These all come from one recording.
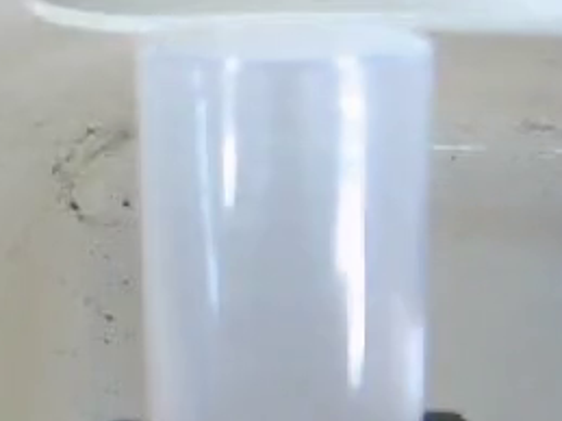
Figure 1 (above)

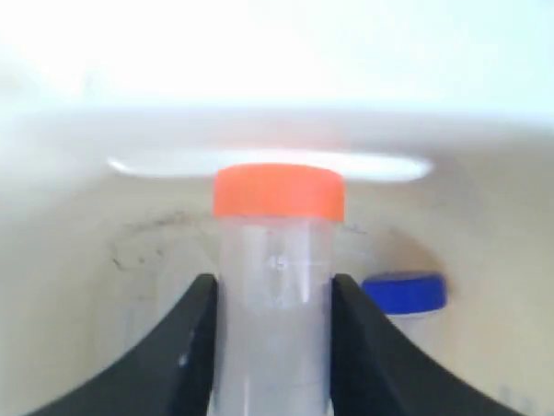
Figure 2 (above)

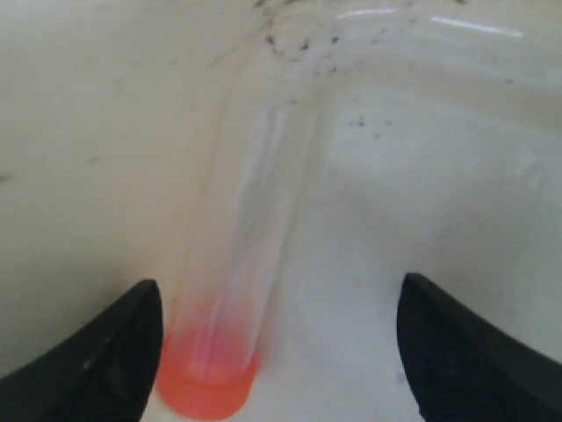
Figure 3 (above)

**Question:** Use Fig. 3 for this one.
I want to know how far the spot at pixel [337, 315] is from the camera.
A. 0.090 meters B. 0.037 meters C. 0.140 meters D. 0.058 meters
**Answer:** C

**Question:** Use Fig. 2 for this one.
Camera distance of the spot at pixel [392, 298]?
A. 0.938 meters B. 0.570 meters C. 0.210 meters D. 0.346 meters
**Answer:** C

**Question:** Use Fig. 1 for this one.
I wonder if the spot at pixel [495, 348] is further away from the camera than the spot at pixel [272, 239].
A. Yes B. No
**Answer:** A

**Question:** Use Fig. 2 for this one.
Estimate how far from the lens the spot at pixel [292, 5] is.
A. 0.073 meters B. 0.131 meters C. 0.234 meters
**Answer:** C

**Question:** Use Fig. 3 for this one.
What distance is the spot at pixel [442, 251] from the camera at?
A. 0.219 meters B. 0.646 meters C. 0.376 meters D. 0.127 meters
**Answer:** D

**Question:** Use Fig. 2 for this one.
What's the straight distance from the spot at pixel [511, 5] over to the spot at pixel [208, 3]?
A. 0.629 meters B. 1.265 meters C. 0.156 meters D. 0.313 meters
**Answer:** C

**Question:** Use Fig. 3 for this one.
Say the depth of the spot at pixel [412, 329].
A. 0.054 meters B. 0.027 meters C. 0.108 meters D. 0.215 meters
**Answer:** C

